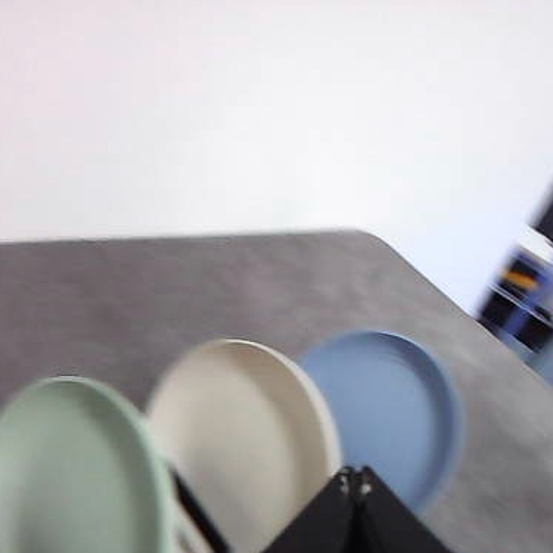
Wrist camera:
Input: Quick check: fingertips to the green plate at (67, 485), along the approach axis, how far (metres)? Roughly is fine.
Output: approx. 0.27 m
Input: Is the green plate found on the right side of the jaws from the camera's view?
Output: no
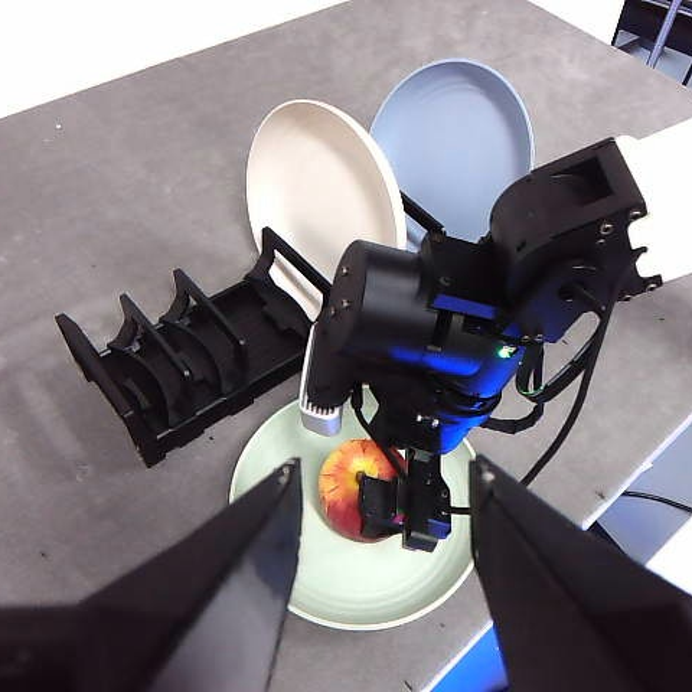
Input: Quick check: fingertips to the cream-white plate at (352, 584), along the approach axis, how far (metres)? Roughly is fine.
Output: approx. 0.28 m
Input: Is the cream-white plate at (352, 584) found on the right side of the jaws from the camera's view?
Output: no
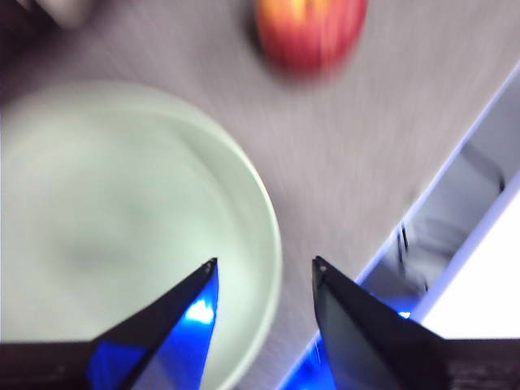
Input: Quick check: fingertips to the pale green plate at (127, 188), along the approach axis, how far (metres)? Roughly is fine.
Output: approx. 0.12 m
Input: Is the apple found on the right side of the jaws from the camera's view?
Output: yes
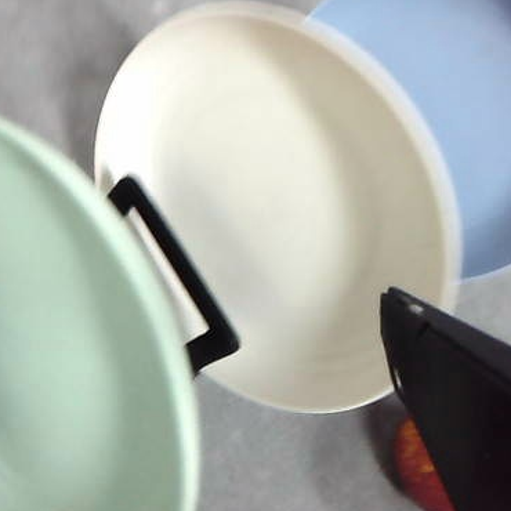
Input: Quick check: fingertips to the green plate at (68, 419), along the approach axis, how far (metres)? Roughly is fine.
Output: approx. 0.07 m
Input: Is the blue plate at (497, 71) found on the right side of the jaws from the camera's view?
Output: yes
